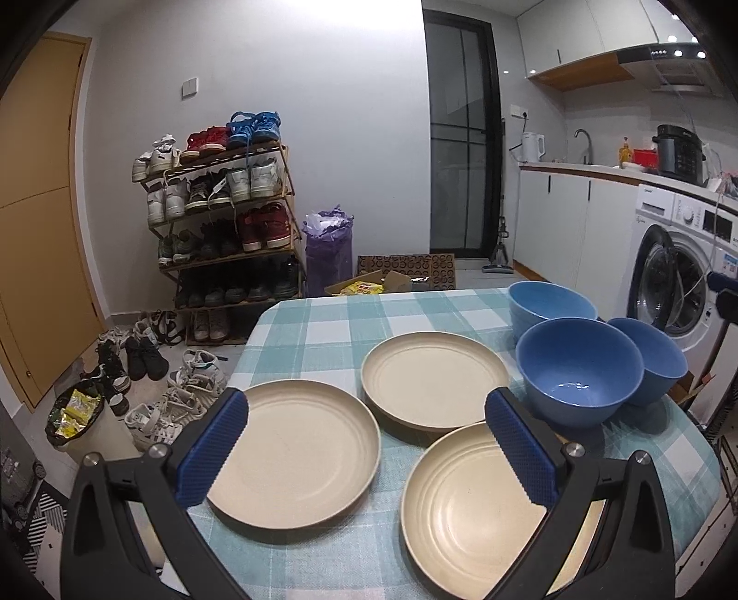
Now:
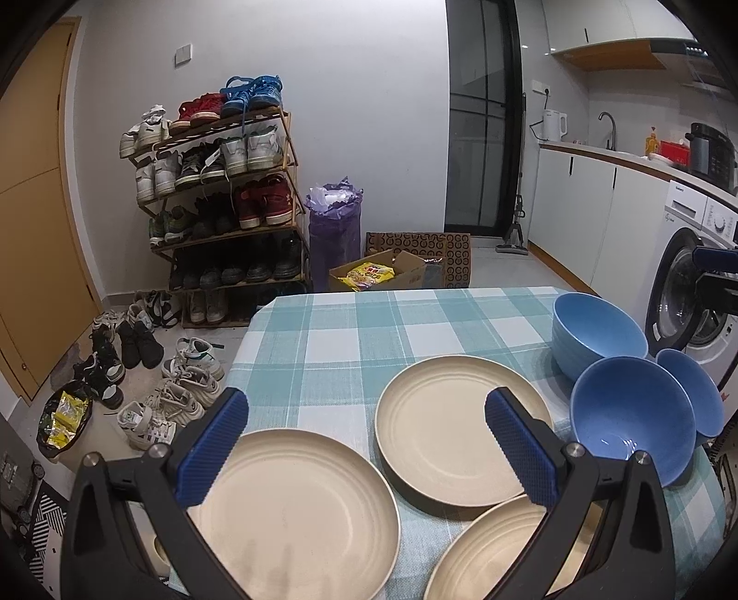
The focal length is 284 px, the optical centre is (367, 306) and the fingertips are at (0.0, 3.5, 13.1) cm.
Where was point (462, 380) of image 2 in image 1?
[433, 350]
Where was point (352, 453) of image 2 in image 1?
[342, 395]
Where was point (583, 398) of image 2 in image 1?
[532, 351]
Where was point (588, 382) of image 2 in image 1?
[535, 337]
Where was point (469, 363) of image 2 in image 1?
[440, 337]
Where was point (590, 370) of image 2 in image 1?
[536, 327]
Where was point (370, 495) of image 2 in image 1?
[357, 427]
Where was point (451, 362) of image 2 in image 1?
[425, 337]
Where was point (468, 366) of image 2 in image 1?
[439, 340]
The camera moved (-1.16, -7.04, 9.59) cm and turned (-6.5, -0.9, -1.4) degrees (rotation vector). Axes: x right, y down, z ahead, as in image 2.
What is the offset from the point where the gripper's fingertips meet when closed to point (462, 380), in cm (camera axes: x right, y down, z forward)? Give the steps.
Match in image 1: (433, 350)
Lens distortion: small
Corrected for the turn = (433, 350) rotated by (6.5, 0.9, 1.4) degrees = (436, 319)
Shift in y = 319 - 380 = -61 px
Pixels from centre = 319 - 306 = 13 px
Depth = (focal length * move down - pixels from centre * move ahead) / shift = (284 * (-7.04) - 13 * 9.59) / (-61) = (-1999.36 - 124.67) / (-61) = -2124.03 / (-61) = 34.8 cm
Right of the camera ≈ 12.5 cm
Down from the camera ≈ 9.6 cm
Offset = (right, down, depth) - fingertips = (12.5, 9.6, 34.8) - (0.0, 3.5, 13.1) = (12.5, 6.1, 21.7) cm
Between the fingers? no
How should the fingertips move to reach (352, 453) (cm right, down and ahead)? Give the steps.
Match in image 1: (342, 395)
Lens distortion: too large to triangulate
Depth ≈ 23.5 cm
Right of the camera ≈ -1.4 cm
Down from the camera ≈ 13.5 cm
Offset = (right, down, depth) - fingertips = (-1.4, 13.5, 23.5) - (0.0, 3.5, 13.1) = (-1.4, 10.0, 10.4) cm
Between the fingers? no
